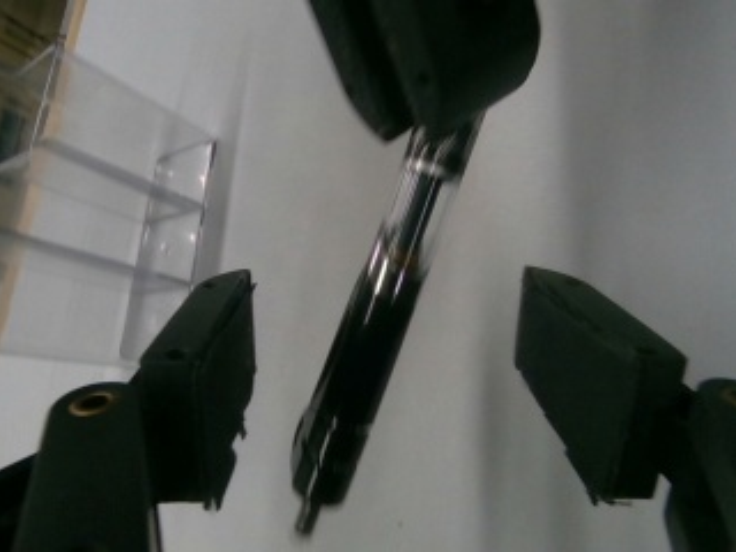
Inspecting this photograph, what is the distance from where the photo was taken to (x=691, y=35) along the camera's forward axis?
0.144 metres

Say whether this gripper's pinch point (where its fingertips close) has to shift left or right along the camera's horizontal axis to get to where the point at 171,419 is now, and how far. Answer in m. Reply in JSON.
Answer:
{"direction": "left", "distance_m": 0.030}

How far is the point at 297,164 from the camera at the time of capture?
0.225m

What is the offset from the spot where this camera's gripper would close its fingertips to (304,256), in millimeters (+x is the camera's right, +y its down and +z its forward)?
(-29, -16, 95)

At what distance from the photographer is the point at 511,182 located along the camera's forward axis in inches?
6.46

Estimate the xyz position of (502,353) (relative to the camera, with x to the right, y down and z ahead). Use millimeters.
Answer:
(40, 23, 153)

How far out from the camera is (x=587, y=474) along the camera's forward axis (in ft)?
0.257

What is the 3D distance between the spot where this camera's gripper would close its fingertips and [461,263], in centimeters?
6.2

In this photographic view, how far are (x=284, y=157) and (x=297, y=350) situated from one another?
9.2cm

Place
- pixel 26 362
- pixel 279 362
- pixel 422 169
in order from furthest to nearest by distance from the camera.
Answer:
1. pixel 26 362
2. pixel 279 362
3. pixel 422 169

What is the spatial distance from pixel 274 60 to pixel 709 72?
189 mm

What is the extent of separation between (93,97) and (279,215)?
9.5 centimetres

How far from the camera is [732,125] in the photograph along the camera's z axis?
133mm

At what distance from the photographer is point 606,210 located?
0.146 meters

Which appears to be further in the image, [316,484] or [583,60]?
[583,60]

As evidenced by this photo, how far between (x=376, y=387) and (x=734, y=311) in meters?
0.091

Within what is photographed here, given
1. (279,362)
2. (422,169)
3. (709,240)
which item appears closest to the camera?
(422,169)

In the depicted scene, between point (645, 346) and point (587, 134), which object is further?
point (587, 134)

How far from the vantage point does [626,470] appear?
2.83 inches

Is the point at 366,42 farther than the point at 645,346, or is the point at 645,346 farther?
the point at 366,42

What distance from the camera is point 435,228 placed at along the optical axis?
0.315ft

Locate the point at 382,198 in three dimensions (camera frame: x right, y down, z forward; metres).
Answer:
(0.005, -0.030, 0.193)

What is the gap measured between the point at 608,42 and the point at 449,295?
0.092 meters

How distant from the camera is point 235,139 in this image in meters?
0.257

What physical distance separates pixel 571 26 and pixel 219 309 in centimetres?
15.0

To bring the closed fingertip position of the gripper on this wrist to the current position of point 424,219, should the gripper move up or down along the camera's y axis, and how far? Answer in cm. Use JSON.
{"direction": "up", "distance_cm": 1.8}

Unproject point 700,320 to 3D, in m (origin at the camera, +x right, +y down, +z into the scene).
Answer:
(0.082, 0.011, 0.128)
